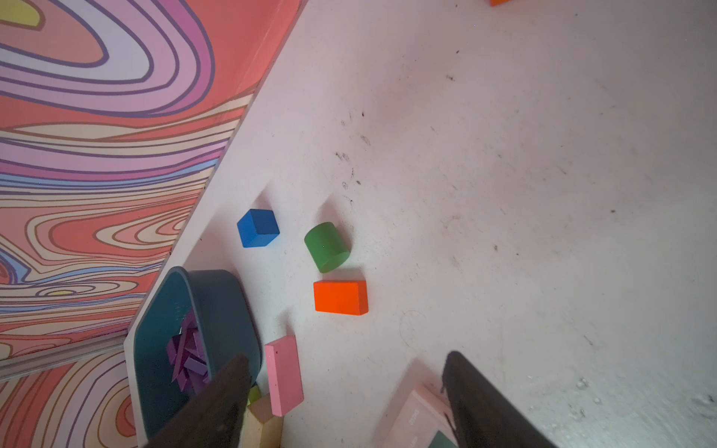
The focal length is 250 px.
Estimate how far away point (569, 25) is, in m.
0.138
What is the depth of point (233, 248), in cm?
34.6
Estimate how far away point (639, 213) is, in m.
0.122
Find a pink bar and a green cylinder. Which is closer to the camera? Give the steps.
Pink bar: pixel (280, 350), depth ≈ 25.0 cm
Green cylinder: pixel (329, 252), depth ≈ 20.7 cm
Comparison: 20.7 < 25.0
Closer to the camera: green cylinder
